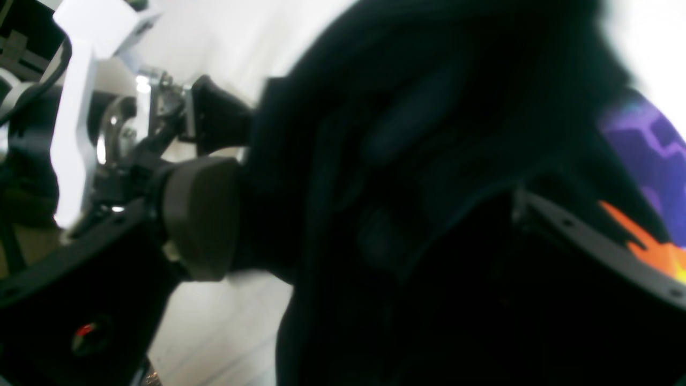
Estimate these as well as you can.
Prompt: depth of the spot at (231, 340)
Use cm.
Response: 23.7

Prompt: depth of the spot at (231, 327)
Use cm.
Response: 24.0

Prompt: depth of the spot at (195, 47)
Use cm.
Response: 34.6

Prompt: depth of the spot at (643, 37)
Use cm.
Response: 17.0

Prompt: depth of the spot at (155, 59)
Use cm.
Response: 37.8

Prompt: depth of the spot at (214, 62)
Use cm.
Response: 32.5

